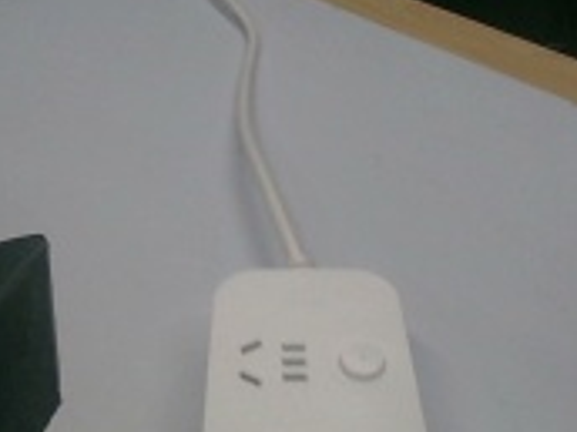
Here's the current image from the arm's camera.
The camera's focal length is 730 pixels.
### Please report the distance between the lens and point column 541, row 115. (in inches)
Roughly 16.9in.

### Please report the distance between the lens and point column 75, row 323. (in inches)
Roughly 11.3in.

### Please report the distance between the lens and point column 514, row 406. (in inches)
Roughly 10.4in.

